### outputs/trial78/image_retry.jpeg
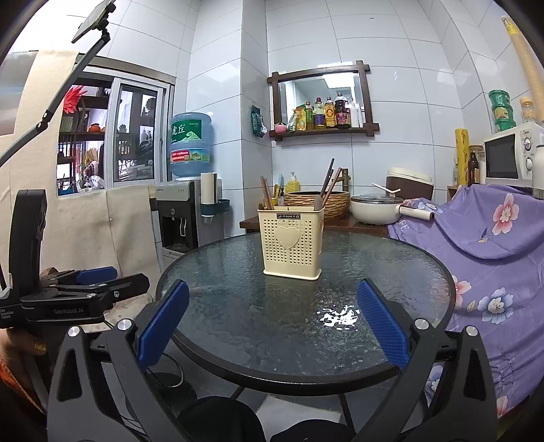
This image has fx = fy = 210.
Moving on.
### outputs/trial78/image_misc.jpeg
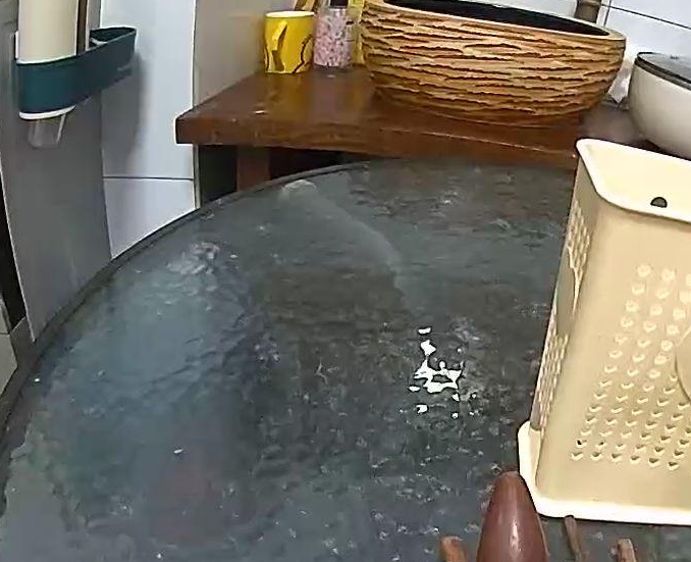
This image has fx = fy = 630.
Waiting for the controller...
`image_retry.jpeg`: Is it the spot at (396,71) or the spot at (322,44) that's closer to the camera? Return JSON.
{"result": "spot at (396,71)"}
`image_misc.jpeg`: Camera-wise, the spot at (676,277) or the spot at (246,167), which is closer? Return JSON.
{"result": "spot at (676,277)"}
